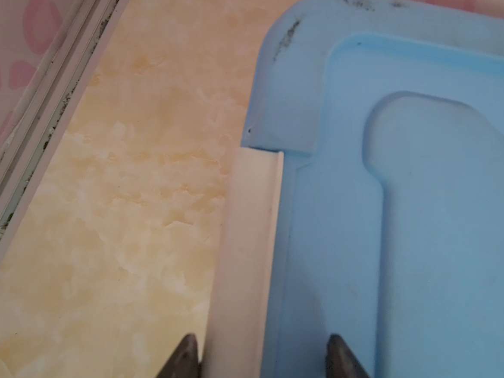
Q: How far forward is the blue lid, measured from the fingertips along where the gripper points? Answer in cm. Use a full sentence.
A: The along-axis distance from the fingertips to the blue lid works out to 4.7 cm.
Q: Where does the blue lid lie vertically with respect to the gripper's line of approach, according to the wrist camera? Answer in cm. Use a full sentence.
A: Looking through the wrist camera, the vertical separation between the gripper's forward line and the blue lid is 5.0 cm up.
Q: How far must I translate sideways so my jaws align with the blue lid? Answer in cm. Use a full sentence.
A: The lateral move that lines the hand up with the blue lid is 9.0 cm to the right.
